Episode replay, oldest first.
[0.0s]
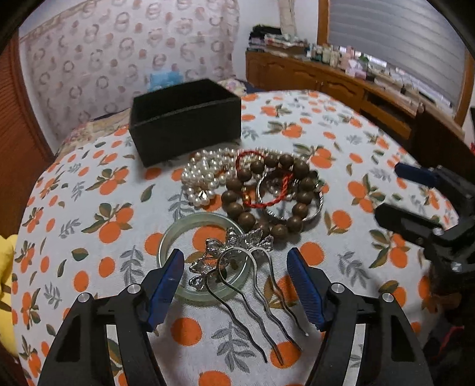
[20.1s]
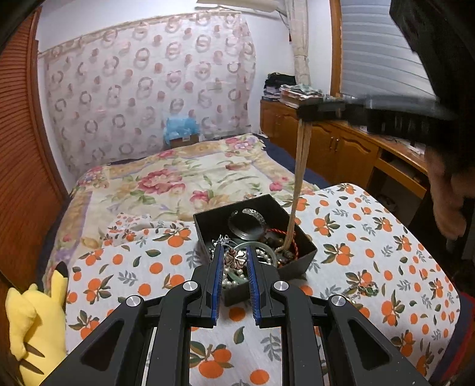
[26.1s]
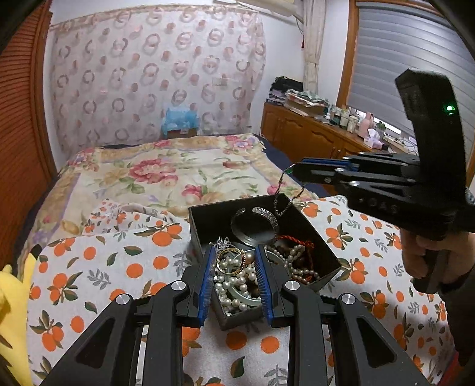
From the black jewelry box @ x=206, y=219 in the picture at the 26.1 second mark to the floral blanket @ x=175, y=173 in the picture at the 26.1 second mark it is 755 millimetres.
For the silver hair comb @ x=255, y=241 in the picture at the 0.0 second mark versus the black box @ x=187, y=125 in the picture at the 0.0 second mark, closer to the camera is the silver hair comb.
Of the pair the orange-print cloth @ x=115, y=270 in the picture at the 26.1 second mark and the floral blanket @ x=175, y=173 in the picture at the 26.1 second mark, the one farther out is the floral blanket.
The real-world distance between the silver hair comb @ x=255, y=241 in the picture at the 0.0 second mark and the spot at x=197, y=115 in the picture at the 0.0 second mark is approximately 144 millimetres.
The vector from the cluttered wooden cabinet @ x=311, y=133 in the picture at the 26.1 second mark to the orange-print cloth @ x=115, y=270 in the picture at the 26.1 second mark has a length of 1702 millimetres.
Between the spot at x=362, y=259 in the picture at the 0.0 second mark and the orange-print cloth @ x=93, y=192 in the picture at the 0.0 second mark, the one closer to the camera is the spot at x=362, y=259 in the picture at the 0.0 second mark.
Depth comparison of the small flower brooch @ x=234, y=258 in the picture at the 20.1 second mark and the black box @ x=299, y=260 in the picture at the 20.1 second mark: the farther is the small flower brooch.
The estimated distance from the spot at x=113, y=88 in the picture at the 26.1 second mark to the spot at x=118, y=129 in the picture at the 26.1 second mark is 451 millimetres.
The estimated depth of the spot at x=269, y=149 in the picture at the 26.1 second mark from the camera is 1322 millimetres.
